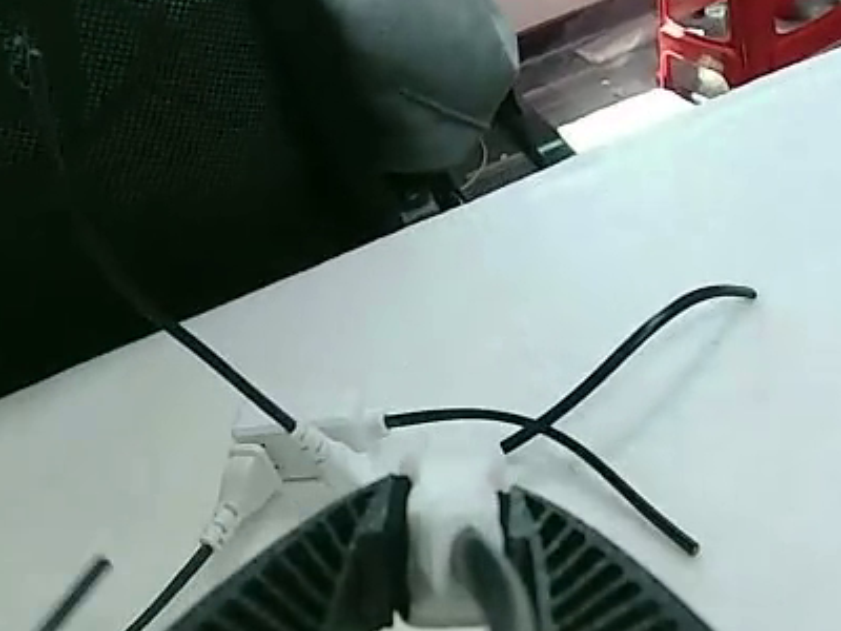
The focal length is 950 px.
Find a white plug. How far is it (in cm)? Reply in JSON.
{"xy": [249, 482], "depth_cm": 34.3}
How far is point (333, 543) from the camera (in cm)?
11.4
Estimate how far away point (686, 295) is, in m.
0.356
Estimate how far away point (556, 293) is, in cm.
39.3
